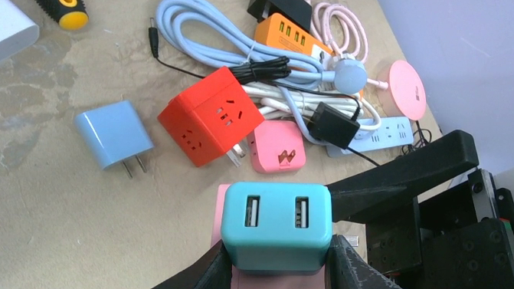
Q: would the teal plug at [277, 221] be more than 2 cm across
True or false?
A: true
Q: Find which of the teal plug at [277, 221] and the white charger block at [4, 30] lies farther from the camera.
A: white charger block
